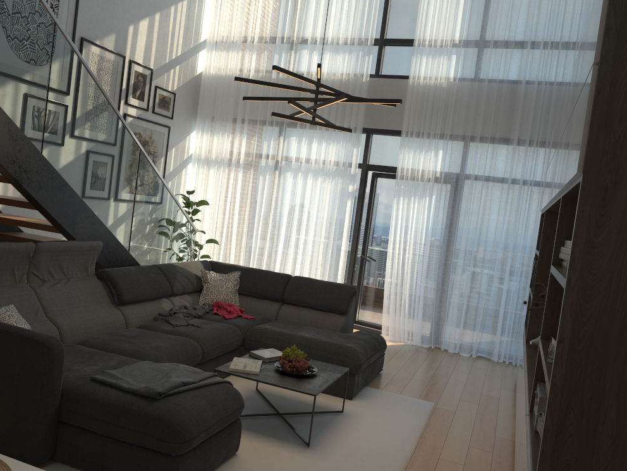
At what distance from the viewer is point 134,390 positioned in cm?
278

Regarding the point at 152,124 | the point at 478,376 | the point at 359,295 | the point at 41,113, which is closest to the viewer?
the point at 41,113

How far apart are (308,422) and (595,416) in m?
2.17

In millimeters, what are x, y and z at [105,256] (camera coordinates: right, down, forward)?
(-1693, 173, 4560)

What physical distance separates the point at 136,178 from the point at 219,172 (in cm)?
257

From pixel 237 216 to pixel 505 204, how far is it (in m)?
3.31

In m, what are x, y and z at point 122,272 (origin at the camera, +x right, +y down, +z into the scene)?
(-1.51, 0.29, 4.43)

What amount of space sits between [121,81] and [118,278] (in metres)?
2.78

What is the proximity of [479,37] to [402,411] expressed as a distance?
14.1 feet

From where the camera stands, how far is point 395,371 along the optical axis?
5333 millimetres

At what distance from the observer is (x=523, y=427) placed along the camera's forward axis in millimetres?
3008

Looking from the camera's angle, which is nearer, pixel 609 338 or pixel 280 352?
pixel 609 338

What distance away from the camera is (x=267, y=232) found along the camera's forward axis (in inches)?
287

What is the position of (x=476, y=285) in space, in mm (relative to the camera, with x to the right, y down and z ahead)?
(1810, 559, 6250)

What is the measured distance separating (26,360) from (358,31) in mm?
5409

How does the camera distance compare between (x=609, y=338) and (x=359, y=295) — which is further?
(x=359, y=295)

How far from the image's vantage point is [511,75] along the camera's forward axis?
629cm

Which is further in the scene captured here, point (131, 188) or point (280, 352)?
point (131, 188)

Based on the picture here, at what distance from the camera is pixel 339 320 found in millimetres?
5062

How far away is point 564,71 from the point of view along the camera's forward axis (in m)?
5.97

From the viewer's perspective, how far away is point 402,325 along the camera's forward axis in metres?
6.30

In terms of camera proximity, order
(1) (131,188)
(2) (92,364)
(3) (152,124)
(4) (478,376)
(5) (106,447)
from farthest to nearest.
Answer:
(3) (152,124)
(4) (478,376)
(1) (131,188)
(2) (92,364)
(5) (106,447)

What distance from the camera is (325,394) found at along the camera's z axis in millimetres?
4385
